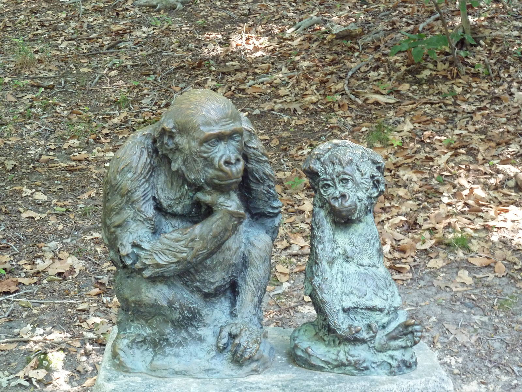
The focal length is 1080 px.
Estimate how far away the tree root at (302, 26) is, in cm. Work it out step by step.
Edges: (285, 33), (321, 17)
True span ≈ 31.7 cm
Apparent span = √((321 − 285)² + (33 − 17)²) = 39 px
Distance from the camera = focal length × true span ÷ apparent span = 1080 × 31.7 ÷ 39 = 877.8 cm
